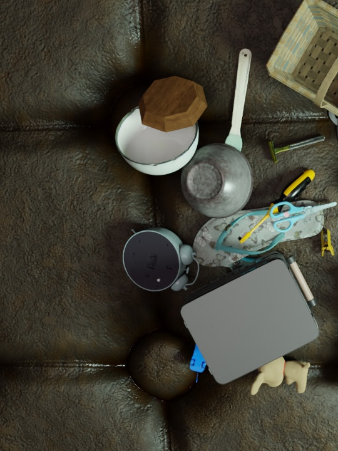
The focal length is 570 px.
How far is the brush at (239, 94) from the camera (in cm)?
109.2
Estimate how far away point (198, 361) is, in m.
1.179
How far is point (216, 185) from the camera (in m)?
1.044
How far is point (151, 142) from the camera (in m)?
1.032
